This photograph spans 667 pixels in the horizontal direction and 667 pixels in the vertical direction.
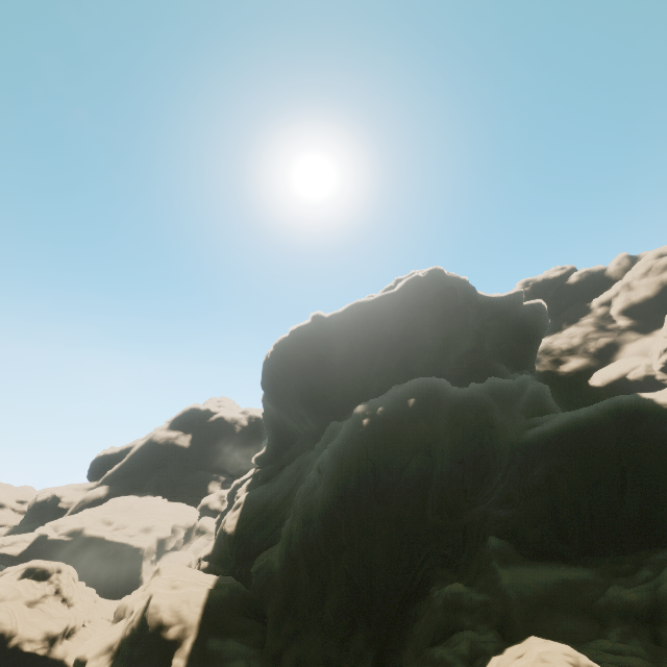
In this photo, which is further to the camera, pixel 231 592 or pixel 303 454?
pixel 303 454

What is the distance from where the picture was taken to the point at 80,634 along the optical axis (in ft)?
121

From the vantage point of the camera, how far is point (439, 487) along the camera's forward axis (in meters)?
25.3

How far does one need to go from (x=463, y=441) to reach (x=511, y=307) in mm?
38097

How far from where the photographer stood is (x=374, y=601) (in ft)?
79.2

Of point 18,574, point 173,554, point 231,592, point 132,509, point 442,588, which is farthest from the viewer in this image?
point 132,509

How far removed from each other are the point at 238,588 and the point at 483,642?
26.2m

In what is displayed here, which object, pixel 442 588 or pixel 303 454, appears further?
pixel 303 454

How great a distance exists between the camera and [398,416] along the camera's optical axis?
27.4 metres

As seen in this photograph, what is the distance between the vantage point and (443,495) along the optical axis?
985 inches

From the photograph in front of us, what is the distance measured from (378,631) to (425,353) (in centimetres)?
3095

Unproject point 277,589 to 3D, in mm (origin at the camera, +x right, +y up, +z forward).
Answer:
(-4971, -22812, 29734)

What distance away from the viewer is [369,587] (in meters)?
24.0

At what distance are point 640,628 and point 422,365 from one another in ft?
106

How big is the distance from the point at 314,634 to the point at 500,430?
69.5 ft

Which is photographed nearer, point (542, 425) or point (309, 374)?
point (542, 425)

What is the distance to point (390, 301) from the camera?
50969mm

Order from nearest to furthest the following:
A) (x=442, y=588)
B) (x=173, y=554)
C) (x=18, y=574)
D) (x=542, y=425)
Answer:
(x=442, y=588)
(x=542, y=425)
(x=18, y=574)
(x=173, y=554)

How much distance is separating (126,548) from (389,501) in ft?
214

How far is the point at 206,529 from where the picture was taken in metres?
78.8

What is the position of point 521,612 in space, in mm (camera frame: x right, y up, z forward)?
(9298, -13780, 16484)

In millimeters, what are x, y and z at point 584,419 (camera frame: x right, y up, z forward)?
(18824, -6457, 25047)

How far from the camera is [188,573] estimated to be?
3269 centimetres
